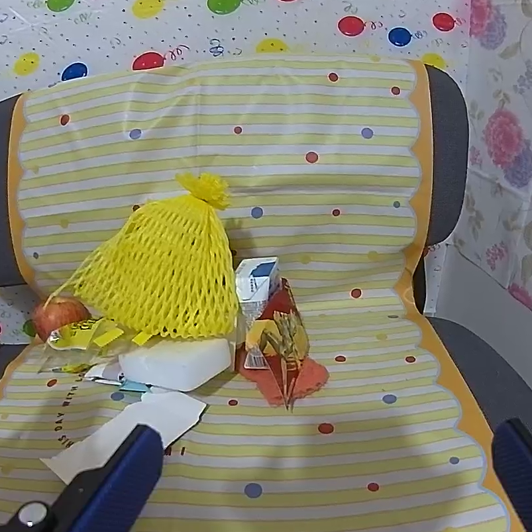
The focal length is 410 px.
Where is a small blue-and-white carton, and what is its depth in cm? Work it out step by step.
Position in the image: (256, 280)
Edge pixels: (237, 293), (278, 288)
Size in pixels = √((278 - 237)² + (293 - 288)²) = 41 px
Real size ≈ 4.1 cm
Distance from the camera = focal length × real size / size in pixels = 410 × 4.1 / 41 = 41.0 cm
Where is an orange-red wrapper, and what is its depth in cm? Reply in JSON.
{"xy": [283, 359], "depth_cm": 37.6}
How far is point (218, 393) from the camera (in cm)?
40.8
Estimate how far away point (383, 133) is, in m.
0.477
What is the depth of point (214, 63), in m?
0.433
